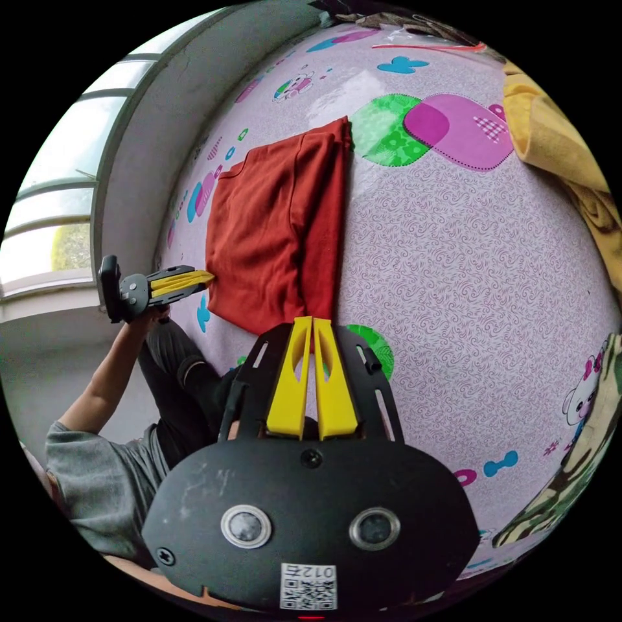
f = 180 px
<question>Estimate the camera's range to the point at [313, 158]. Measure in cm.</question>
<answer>About 15.5 cm.</answer>
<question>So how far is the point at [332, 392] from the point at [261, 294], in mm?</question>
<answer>Looks like 192 mm.</answer>
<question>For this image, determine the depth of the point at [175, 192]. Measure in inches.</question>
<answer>I'd say 23.7 in.</answer>
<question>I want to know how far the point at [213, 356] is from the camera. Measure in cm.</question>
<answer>38.8 cm, roughly.</answer>
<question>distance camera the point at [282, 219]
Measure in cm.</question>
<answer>It's about 18.9 cm away.</answer>
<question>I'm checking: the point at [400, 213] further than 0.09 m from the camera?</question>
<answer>Yes.</answer>
